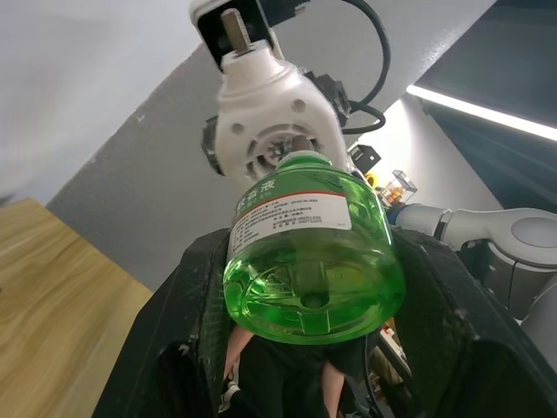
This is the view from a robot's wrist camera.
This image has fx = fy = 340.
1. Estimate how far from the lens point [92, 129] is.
0.571 m
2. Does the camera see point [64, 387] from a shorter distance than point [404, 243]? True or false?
False
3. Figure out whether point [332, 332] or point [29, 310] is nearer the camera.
Point [332, 332]
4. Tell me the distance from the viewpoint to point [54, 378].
0.315 m
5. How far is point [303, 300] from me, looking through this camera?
0.079 m
